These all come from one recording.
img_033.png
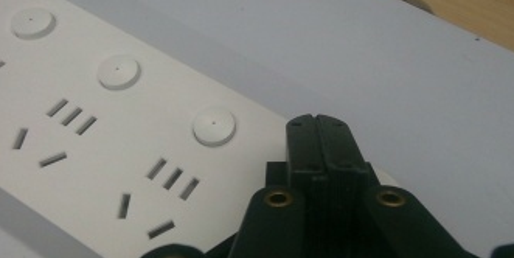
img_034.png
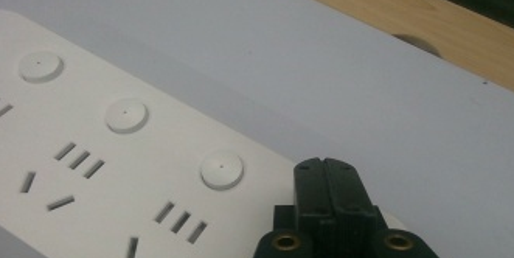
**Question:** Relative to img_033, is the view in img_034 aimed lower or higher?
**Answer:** Higher.

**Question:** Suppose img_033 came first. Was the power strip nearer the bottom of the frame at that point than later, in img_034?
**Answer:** No.

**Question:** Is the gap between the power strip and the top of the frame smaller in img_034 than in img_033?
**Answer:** No.

